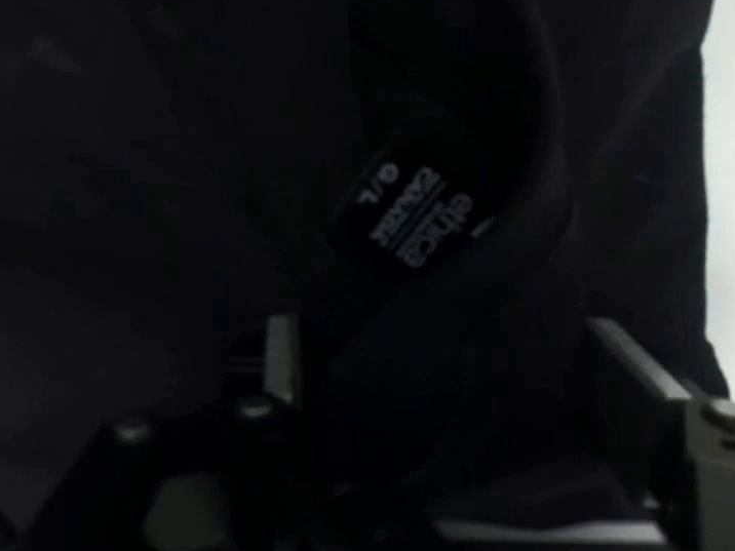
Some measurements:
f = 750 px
estimated depth of the surface at (105, 337) = 14 cm
estimated depth of the shirt at pixel (70, 170) = 13 cm
estimated depth of the surface at (711, 257) = 19 cm
estimated depth of the surface at (573, 282) = 15 cm
